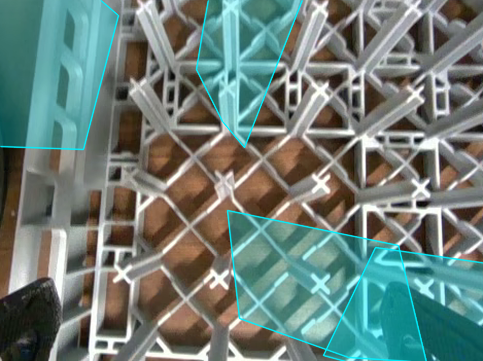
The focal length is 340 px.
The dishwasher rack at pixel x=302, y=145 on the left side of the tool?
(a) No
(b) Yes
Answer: a
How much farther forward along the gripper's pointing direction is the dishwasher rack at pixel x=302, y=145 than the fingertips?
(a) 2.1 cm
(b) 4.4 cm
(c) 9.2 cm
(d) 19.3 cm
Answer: d
